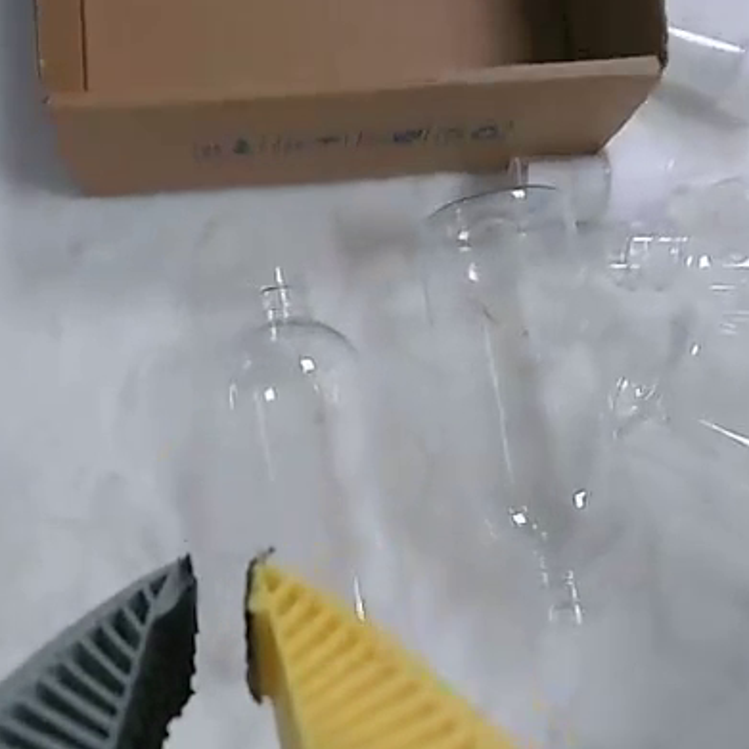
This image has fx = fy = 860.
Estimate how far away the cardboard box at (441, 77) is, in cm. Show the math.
True span: about 16.3 cm
Opposite edges: (41, 77), (659, 77)
Span in pixels = 659 - 41 = 618 px
Depth = focal length * true span / span in pixels = 860 * 16.3 / 618 = 22.7 cm
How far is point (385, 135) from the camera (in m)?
0.25
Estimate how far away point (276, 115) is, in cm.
23.5
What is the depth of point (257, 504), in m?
0.26
